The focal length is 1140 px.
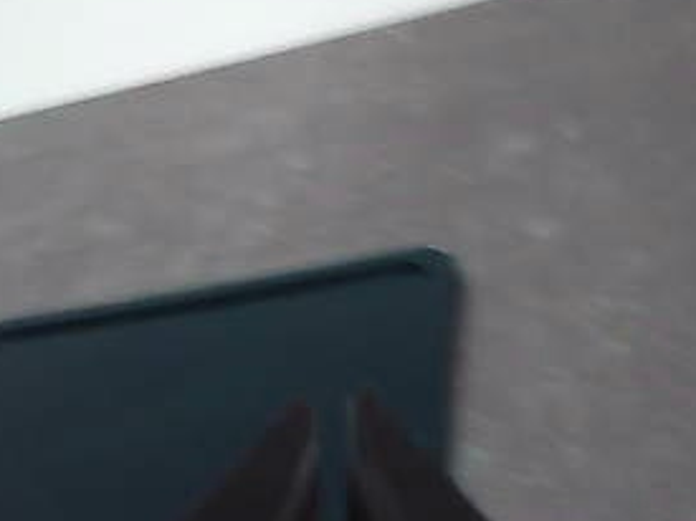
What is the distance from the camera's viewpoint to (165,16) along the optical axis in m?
0.773

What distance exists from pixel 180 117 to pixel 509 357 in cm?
35.6

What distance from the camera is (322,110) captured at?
0.685 m

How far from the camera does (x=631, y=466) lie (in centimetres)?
39.5

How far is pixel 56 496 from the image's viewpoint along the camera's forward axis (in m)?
0.472

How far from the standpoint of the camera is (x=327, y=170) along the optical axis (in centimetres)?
62.2

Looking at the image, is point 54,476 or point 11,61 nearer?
point 54,476

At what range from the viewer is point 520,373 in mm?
448

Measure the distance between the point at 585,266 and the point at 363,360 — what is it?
0.337 ft

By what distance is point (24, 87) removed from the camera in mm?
819

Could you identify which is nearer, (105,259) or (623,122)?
(623,122)

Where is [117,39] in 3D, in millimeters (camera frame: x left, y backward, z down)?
(162, -788, -155)

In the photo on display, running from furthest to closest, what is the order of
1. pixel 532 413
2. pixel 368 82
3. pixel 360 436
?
pixel 368 82
pixel 532 413
pixel 360 436

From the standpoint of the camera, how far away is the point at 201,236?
0.609 metres

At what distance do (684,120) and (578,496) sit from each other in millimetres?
233

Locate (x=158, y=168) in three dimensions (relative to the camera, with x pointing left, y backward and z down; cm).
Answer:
(11.6, -69.1, -5.6)

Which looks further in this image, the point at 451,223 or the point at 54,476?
the point at 451,223

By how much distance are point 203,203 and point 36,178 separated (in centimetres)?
15.8

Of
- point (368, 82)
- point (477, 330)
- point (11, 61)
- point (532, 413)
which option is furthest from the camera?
point (11, 61)

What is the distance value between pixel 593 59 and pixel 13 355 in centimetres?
34.6

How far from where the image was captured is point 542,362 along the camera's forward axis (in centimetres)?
44.9

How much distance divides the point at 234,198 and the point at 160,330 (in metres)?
0.112

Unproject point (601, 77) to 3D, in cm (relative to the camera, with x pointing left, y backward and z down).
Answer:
(-13.6, -61.2, -9.9)
